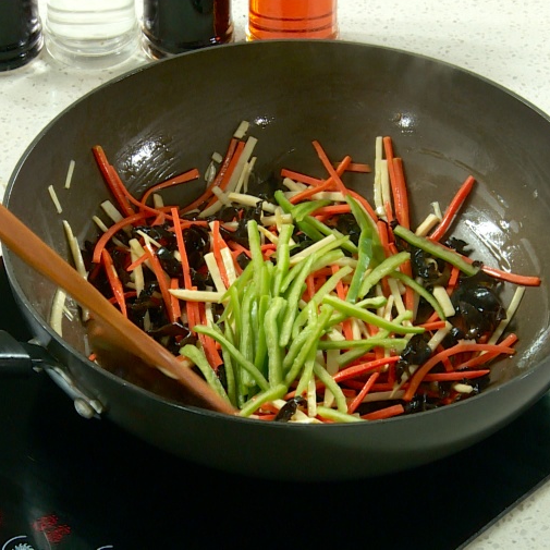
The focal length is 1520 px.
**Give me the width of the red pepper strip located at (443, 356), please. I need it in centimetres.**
0.4

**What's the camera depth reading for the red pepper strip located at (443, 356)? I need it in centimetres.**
81.5

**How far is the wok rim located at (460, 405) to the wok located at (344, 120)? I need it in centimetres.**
31.2

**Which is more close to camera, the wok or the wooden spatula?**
wooden spatula

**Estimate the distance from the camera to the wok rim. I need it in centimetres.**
69.0

